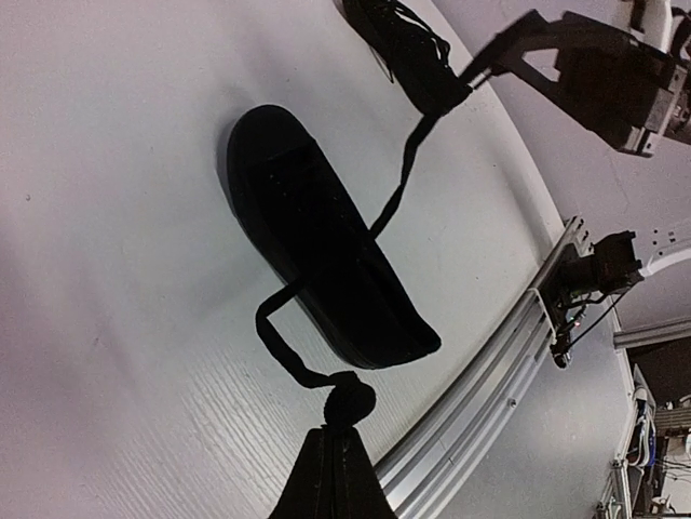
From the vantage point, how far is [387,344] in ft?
0.915

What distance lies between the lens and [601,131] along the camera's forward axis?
175mm

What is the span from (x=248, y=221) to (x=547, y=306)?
462 mm

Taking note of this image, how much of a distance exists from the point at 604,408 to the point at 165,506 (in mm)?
781

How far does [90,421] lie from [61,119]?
0.233m

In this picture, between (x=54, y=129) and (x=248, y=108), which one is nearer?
(x=54, y=129)

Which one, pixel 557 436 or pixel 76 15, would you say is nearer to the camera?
pixel 76 15

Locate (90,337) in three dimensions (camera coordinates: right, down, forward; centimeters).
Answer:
(-16.9, 5.8, 20.9)

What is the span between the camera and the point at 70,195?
22.3 cm

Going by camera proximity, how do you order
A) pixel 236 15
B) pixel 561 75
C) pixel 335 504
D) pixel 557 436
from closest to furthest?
1. pixel 335 504
2. pixel 561 75
3. pixel 236 15
4. pixel 557 436

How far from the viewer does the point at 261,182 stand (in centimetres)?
27.6

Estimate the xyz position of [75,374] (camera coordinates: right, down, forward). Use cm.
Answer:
(-17.7, 8.2, 19.6)

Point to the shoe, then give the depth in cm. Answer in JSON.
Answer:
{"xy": [405, 43], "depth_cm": 43.3}

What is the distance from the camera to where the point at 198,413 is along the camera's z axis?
235 mm

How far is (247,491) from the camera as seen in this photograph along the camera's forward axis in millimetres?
235

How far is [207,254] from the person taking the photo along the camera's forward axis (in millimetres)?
272

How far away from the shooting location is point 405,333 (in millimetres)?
274

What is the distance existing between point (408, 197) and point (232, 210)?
0.207 metres
